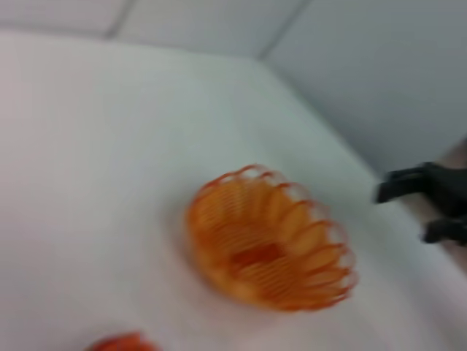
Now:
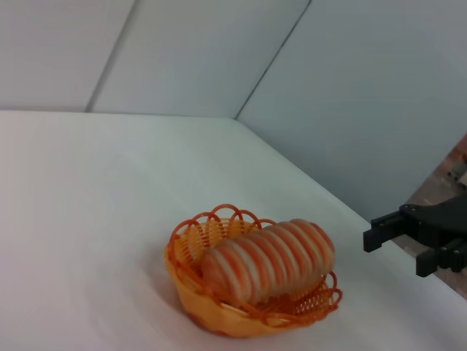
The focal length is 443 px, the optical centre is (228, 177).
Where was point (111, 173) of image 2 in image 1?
[131, 113]
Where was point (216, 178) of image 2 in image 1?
[236, 124]
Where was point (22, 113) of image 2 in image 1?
[42, 36]
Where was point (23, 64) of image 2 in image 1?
out of view
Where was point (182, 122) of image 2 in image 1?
[205, 57]
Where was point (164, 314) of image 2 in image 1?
[177, 272]
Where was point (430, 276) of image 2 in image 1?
[434, 243]
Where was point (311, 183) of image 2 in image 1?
[330, 136]
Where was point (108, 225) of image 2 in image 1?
[126, 172]
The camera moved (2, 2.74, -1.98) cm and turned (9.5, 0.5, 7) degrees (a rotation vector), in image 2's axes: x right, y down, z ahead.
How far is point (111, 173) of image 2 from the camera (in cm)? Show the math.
Match in image 1: (131, 113)
Lens distortion: small
Without the rotation = (131, 113) rotated by (-9.5, -0.5, -7) degrees = (125, 199)
Parallax in y = 199 − 173 = 26 px
Pixels from centre = 199 − 177 = 22 px
Depth = (focal length × move down − pixels from centre × move ahead) / parallax = (443 × 2.74 − 22 × (-1.98)) / 26 = (1213.82 − (-43.56)) / 26 = 1257.38 / 26 = 48.4 cm
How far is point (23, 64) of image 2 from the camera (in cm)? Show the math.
Match in image 1: out of view, so can't triangulate
Depth by eye ≈ 45.7 cm
